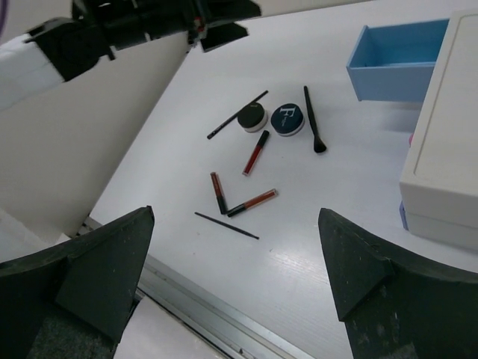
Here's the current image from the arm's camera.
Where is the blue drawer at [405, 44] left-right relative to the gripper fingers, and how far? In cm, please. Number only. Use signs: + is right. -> 22.3
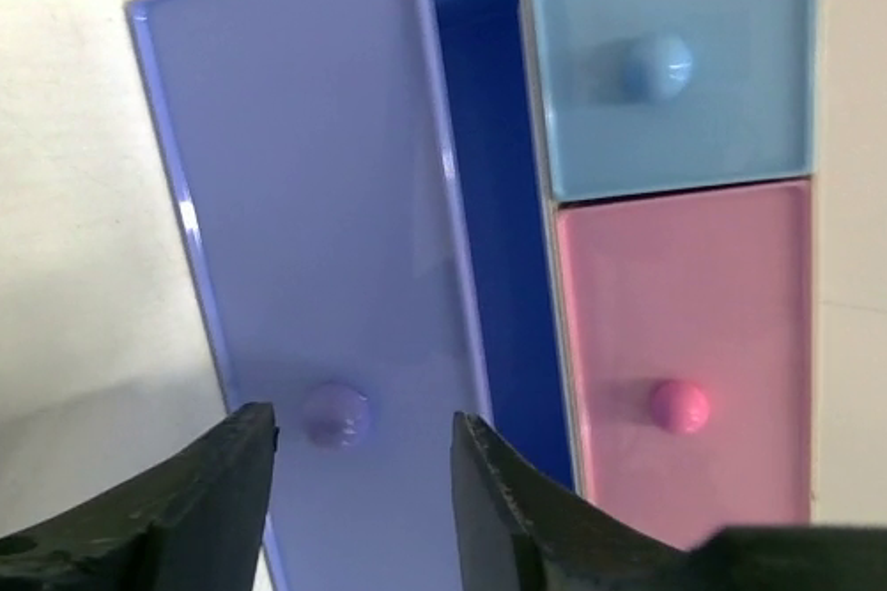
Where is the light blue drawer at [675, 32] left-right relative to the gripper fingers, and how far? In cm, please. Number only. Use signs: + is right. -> 9.1
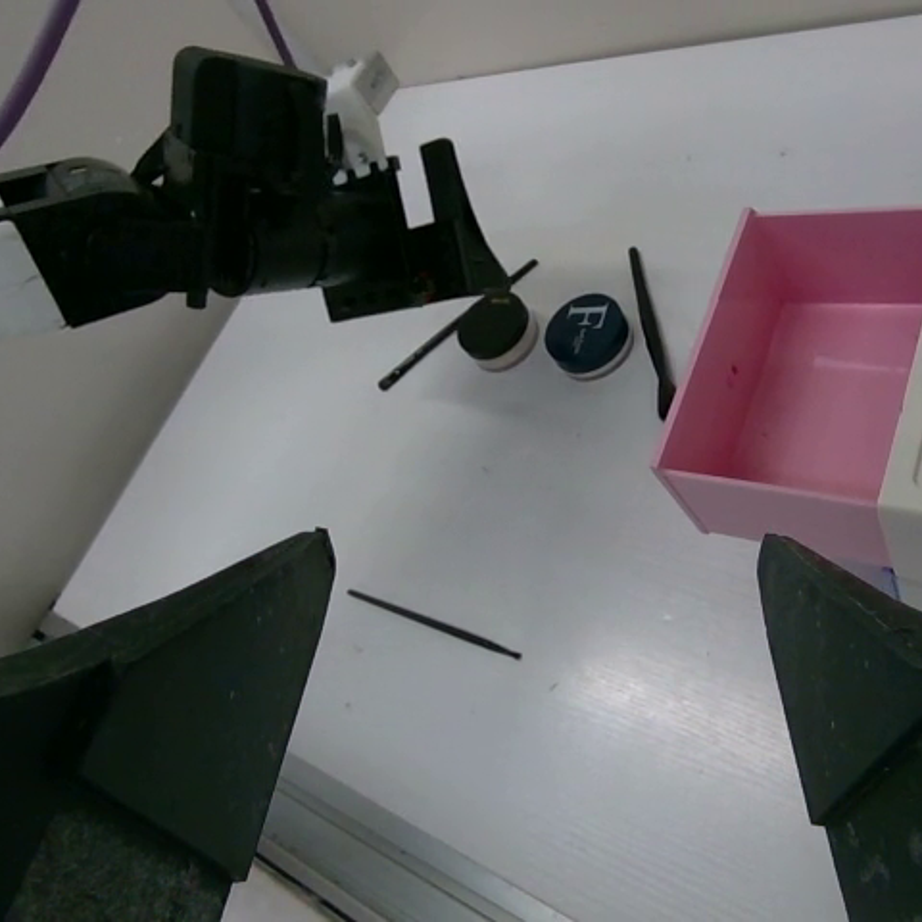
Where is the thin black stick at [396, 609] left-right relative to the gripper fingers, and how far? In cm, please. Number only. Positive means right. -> -12.2
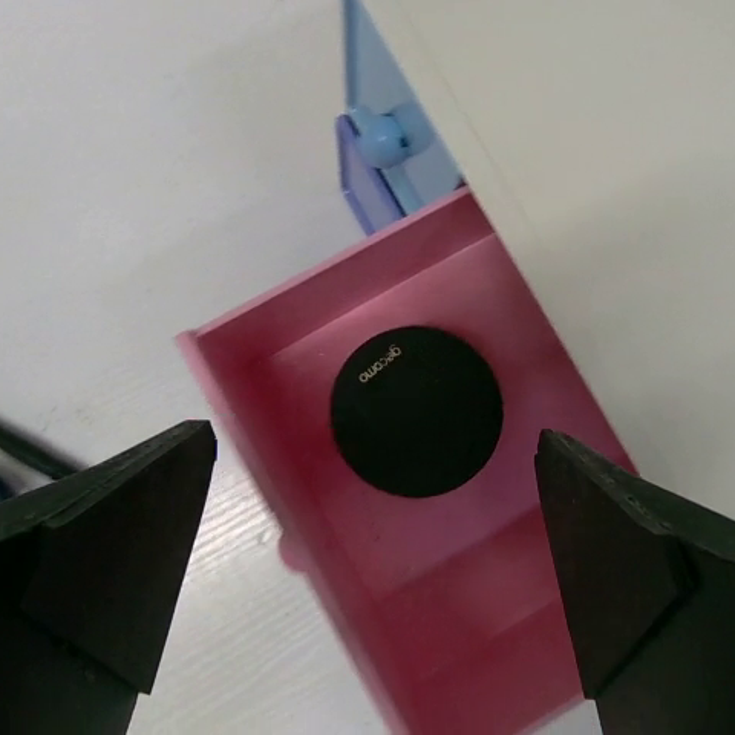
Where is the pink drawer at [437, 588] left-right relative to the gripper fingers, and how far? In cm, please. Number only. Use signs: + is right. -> 2.3
